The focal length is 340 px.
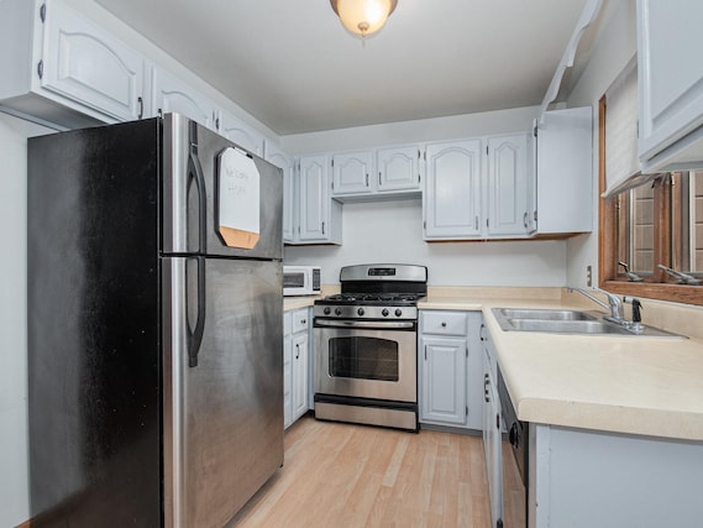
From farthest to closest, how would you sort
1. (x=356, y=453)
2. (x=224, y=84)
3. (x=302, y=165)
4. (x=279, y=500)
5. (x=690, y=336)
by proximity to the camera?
(x=302, y=165)
(x=224, y=84)
(x=356, y=453)
(x=279, y=500)
(x=690, y=336)

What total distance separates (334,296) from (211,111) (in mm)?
1673

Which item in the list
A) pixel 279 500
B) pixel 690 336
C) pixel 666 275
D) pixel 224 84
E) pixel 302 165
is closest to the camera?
pixel 690 336

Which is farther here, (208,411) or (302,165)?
(302,165)

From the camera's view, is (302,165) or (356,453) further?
(302,165)

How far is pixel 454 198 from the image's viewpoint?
8.83 feet

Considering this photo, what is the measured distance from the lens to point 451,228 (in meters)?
2.69

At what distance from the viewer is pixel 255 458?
66.1 inches

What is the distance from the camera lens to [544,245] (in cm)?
277

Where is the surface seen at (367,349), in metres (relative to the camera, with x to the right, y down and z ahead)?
(0.12, 0.62, 2.51)

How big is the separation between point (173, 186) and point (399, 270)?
2076mm

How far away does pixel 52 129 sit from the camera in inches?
64.2

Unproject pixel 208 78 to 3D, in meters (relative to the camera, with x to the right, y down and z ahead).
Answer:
(-1.02, -1.33, 2.50)

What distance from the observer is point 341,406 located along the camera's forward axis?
2.53 metres

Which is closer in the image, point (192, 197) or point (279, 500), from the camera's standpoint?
point (192, 197)

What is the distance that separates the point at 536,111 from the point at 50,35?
3058mm

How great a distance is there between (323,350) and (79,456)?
1.49 m

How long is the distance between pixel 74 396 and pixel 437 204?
2.44 meters

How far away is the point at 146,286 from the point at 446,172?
87.7 inches

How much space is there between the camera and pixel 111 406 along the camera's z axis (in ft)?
4.38

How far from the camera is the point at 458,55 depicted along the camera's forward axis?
7.02 feet

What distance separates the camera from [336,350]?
2.58 metres

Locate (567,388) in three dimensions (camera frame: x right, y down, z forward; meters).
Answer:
(0.41, 0.24, 0.64)
